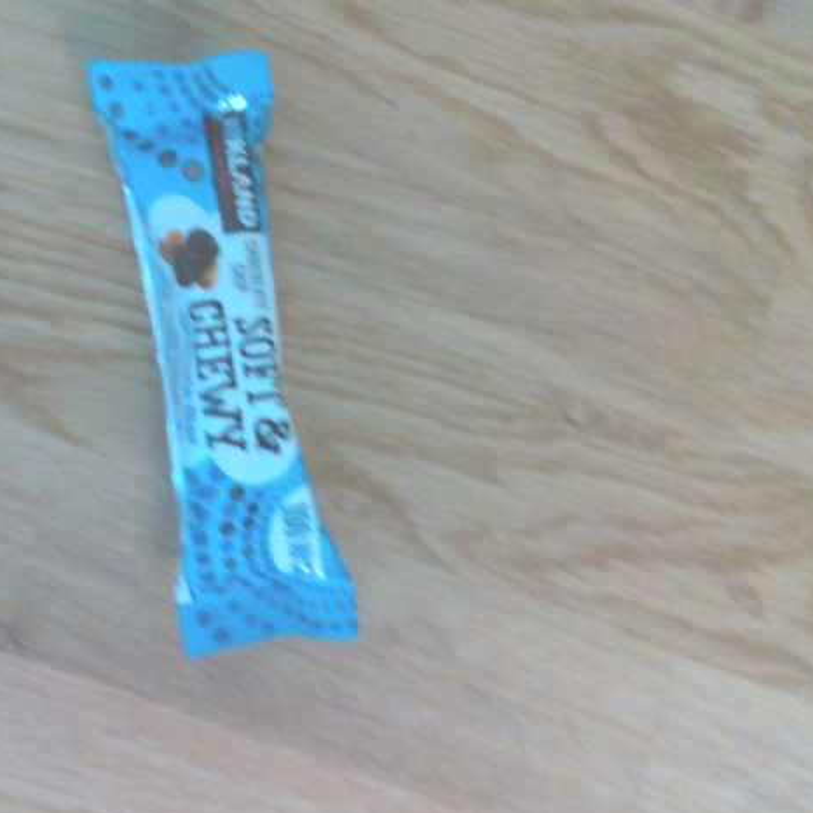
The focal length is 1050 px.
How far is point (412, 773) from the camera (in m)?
0.258
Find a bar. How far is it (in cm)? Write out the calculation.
Location: (232, 355)
Opposite edges: (178, 65), (271, 635)
Apparent span = √((271 − 178)² + (635 − 65)²) = 578 px
Actual span ≈ 13.2 cm
Depth = focal length × actual span / apparent span = 1050 × 13.2 / 578 = 24.0 cm
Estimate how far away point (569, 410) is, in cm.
26.4
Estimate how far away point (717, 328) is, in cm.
26.8
